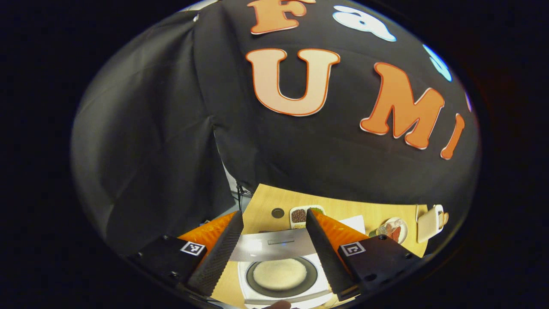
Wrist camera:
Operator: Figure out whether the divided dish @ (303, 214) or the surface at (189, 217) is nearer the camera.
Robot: divided dish @ (303, 214)
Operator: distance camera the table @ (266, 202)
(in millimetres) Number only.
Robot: 578
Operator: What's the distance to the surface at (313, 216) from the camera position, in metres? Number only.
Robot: 0.123
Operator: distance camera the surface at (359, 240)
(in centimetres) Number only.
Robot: 6.9
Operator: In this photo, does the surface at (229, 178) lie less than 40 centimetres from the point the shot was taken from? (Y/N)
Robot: N.
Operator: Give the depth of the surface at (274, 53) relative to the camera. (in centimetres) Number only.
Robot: 35.2
